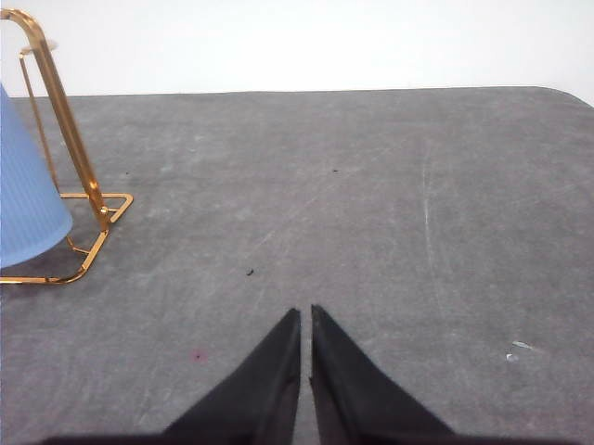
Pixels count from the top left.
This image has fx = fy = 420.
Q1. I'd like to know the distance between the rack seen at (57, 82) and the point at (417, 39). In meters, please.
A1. About 0.516 meters.

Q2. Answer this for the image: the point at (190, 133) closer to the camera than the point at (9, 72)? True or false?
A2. True.

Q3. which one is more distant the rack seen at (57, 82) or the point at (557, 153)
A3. The point at (557, 153).

